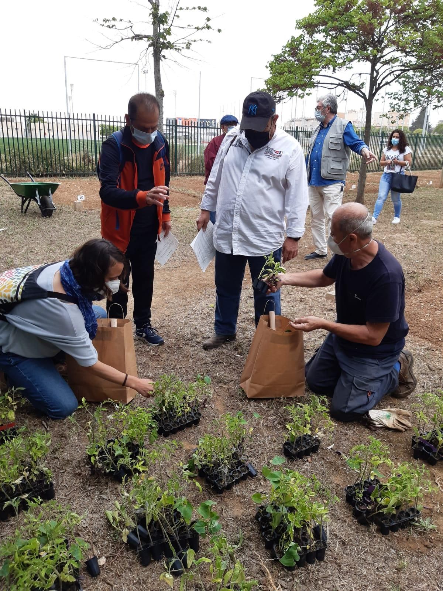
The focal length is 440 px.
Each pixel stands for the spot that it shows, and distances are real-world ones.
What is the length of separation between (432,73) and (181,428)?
35.6ft

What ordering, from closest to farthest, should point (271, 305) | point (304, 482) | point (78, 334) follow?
point (304, 482) < point (78, 334) < point (271, 305)

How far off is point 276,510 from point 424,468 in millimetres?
823

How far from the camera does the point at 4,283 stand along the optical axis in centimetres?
236

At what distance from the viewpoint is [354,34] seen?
9.35 metres

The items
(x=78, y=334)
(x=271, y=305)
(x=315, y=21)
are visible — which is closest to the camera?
(x=78, y=334)

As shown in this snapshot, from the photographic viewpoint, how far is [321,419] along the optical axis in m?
2.63

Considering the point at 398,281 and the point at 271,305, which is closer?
the point at 398,281

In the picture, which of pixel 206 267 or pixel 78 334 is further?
pixel 206 267

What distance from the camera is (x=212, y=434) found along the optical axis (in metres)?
2.51

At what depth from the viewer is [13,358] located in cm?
247

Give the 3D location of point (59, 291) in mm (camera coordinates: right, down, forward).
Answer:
(-842, -23, 2283)

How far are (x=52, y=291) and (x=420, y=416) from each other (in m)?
2.06

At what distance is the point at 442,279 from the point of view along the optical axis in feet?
17.3

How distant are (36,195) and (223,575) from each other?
8081mm

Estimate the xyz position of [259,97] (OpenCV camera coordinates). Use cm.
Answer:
(24, -126, 279)

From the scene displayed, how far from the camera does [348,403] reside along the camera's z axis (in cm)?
266

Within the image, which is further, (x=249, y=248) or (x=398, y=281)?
(x=249, y=248)

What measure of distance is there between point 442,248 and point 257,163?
4808mm

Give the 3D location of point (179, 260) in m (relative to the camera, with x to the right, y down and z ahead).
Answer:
(-0.60, -0.51, 6.35)

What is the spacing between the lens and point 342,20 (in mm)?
9234

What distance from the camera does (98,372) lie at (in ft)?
7.86

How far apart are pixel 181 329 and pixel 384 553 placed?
2472 mm
